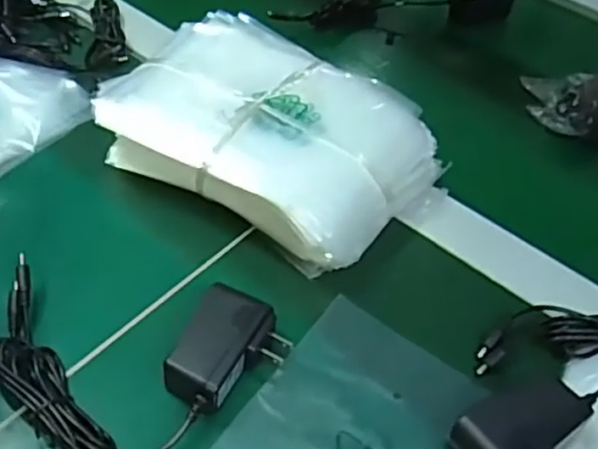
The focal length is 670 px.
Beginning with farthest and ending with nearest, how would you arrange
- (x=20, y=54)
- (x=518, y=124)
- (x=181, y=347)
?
(x=518, y=124) > (x=20, y=54) > (x=181, y=347)

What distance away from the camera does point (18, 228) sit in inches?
18.36

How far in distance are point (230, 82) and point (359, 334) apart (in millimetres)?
209

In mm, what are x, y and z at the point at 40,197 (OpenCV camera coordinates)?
(-195, -20, 485)

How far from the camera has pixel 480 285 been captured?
498mm

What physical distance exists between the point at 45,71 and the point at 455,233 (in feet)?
1.230

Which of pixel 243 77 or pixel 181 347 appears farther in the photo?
pixel 243 77

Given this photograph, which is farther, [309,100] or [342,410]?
[309,100]

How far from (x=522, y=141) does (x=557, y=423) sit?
13.57 inches

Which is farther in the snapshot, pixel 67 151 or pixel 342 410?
pixel 67 151

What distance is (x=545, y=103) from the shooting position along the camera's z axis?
0.648m

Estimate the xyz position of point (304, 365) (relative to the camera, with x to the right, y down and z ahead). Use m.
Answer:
(0.002, 0.087, 0.418)

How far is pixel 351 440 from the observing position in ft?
1.284

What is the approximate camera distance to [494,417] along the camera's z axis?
39.4 centimetres

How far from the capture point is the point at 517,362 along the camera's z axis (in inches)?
17.02

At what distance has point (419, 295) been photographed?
521 mm

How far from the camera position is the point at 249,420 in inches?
15.28

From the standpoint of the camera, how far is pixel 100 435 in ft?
1.175

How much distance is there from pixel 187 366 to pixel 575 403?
22.1 cm

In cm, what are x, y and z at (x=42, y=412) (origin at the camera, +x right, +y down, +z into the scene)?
(-13.9, 10.2, 35.3)

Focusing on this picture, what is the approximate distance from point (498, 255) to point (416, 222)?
6.2cm

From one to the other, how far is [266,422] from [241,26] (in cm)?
32.3

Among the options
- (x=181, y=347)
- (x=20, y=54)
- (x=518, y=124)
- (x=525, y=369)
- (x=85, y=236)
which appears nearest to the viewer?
(x=181, y=347)
